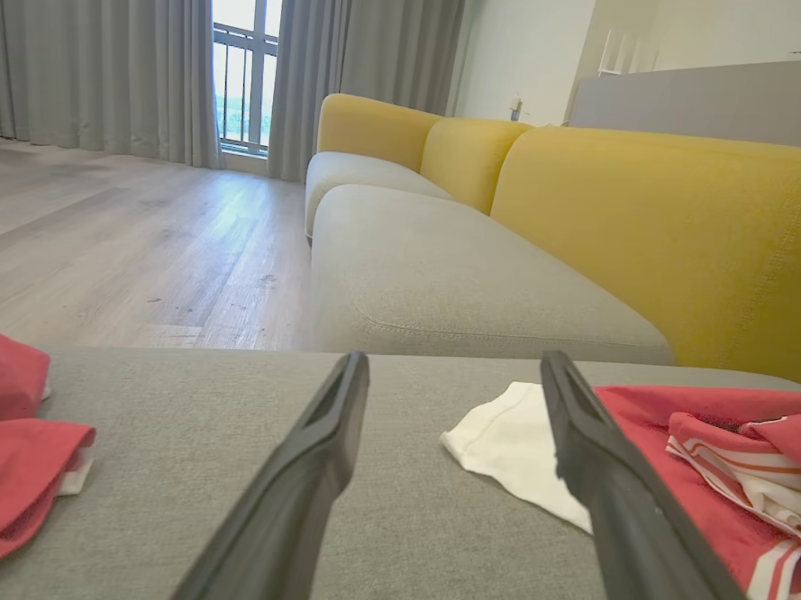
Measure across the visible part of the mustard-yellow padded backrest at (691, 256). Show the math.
Actual span ≈ 41.3 cm
Edges: (675, 353), (712, 139)
Span in the image = sqrt((712 - 675)^2 + (353 - 139)^2) = 217 px
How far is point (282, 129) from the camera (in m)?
3.18
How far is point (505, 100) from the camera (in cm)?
236.4
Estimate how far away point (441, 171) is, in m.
2.21
